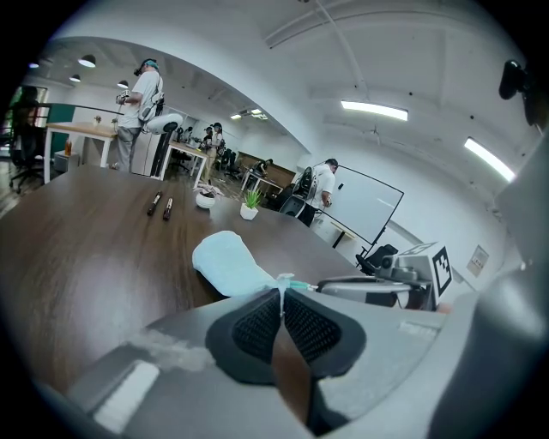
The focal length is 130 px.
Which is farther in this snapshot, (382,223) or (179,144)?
(179,144)

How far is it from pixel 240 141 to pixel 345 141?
4.17 metres

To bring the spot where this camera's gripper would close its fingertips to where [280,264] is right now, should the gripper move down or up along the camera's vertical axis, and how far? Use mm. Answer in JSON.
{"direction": "down", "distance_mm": 59}

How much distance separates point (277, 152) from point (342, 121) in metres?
2.35

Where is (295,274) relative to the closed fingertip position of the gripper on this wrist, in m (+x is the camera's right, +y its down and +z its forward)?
(0.036, 0.084, 0.215)

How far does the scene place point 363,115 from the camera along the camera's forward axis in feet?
6.56

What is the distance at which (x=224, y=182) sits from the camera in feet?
13.25

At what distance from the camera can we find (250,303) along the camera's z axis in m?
0.08

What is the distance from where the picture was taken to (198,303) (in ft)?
0.48

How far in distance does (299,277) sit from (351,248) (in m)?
2.90

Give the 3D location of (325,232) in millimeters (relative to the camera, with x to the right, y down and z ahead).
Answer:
(1190, 258, 3175)

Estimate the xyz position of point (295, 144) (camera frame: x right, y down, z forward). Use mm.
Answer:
(545, -2551, 3810)

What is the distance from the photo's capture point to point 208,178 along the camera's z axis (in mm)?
2949

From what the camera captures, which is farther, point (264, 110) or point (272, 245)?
point (264, 110)

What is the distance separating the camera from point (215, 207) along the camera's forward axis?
17.06 inches

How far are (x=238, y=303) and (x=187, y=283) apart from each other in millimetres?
148

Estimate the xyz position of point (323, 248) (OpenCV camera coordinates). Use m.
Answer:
(0.232, 0.132, 0.639)

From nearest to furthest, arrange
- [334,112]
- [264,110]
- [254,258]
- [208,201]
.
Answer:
[254,258] → [208,201] → [264,110] → [334,112]

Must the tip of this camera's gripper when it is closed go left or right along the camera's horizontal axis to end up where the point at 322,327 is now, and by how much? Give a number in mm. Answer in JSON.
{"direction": "right", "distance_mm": 17}

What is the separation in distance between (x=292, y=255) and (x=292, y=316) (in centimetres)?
32.6

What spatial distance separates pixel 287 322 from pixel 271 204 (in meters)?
3.79

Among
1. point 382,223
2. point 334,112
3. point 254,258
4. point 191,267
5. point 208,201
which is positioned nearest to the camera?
point 191,267

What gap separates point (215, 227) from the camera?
13.15 inches

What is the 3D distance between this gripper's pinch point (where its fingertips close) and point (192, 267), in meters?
0.18

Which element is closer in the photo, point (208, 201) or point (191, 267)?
point (191, 267)

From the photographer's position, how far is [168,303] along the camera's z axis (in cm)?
12.2

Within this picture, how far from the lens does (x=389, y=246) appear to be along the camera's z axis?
2051 millimetres
